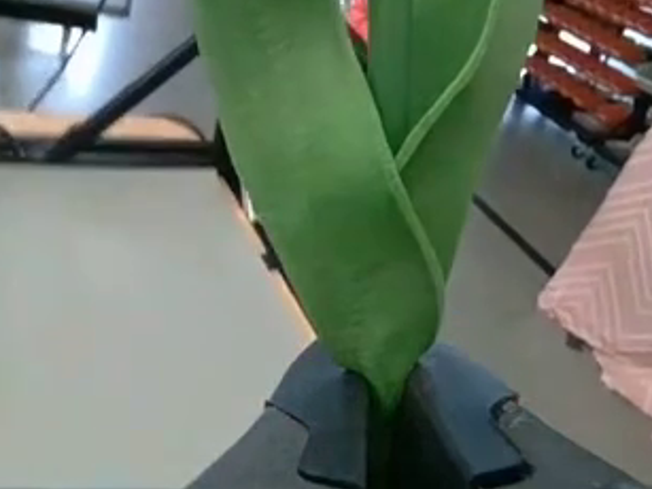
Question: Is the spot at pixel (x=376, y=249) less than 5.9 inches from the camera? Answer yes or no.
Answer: Yes.

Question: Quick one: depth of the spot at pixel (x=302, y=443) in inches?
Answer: The depth is 2.6 inches.

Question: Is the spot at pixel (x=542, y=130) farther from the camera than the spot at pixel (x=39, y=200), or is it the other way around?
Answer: The spot at pixel (x=542, y=130).

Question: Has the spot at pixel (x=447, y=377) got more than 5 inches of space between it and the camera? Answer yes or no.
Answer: No.

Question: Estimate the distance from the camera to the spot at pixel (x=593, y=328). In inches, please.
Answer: 91.7 inches or so.

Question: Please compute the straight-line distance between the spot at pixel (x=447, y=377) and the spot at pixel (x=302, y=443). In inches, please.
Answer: I'd say 0.9 inches.

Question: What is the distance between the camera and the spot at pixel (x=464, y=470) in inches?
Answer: Roughly 2.5 inches.

